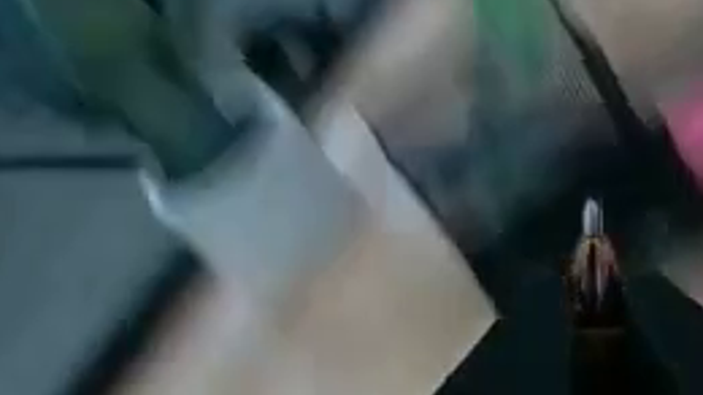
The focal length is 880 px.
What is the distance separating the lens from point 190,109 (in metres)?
0.491

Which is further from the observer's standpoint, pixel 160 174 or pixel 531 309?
pixel 160 174

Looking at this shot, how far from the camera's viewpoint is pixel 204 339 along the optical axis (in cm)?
52.6

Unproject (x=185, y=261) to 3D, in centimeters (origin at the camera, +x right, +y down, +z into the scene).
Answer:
(-10.1, 3.9, 58.3)

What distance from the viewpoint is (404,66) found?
61.4cm

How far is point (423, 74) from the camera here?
23.43 inches

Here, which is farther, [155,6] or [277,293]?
[277,293]

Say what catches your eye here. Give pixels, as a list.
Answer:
- thin brown pencil (590,255)

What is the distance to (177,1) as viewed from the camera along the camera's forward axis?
463 mm

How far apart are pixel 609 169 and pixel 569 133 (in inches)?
1.28

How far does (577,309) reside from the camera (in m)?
0.092

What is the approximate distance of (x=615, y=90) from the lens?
41.3 cm

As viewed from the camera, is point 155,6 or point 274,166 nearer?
point 155,6

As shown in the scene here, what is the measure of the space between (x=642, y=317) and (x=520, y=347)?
0.047 feet

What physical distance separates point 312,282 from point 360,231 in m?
0.040

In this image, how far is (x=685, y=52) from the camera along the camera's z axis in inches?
18.11

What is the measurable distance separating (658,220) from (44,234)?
2.570 m

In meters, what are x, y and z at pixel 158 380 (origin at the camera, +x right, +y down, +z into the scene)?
(-0.105, 0.102, 0.525)
